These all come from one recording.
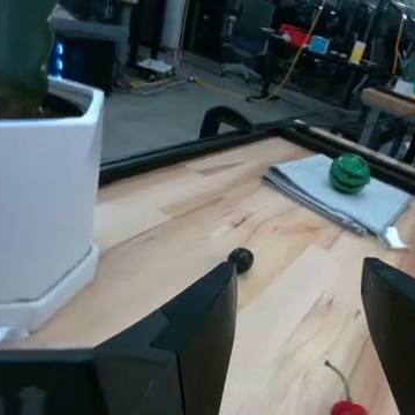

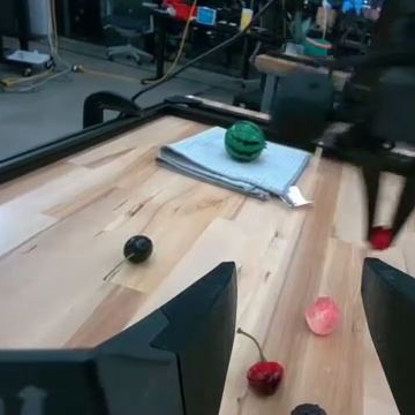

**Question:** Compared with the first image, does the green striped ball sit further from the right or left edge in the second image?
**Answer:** Right

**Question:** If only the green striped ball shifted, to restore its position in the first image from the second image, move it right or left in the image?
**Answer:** Right

